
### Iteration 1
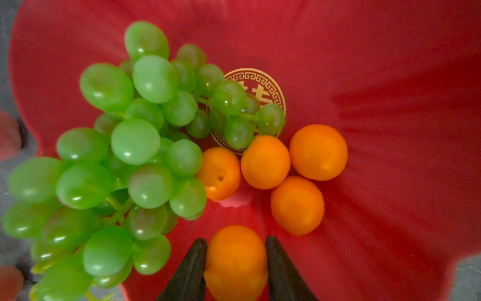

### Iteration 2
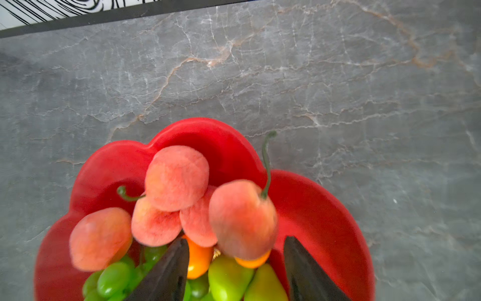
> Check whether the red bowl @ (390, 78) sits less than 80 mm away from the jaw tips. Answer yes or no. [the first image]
no
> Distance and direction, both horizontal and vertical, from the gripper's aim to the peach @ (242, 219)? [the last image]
right by 5 mm, up by 18 mm
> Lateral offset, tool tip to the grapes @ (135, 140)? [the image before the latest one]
left by 38 mm
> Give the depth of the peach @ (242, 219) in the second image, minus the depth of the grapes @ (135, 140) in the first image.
21 mm
